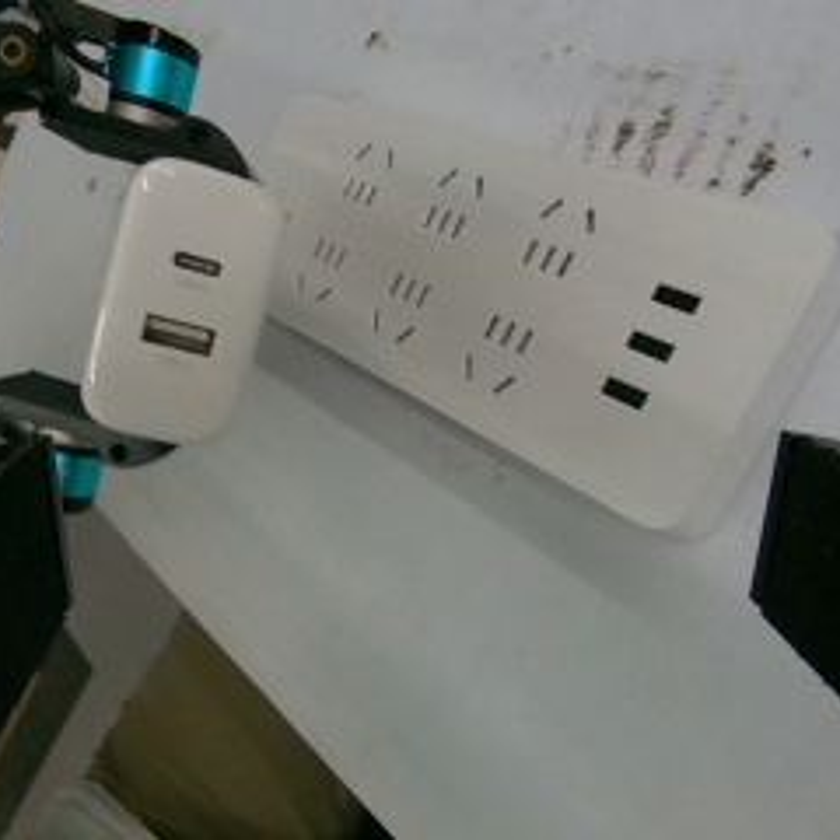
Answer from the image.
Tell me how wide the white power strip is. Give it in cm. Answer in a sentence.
It's about 8.4 cm across.

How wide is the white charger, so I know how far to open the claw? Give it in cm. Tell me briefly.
Probably around 2.7 cm.

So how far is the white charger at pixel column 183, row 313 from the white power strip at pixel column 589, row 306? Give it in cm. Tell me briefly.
Around 13.1 cm, point to point.

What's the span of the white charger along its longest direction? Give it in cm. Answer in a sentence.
It comes to about 4.5 cm.

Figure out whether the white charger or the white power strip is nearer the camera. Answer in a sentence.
The closer one is the white charger.

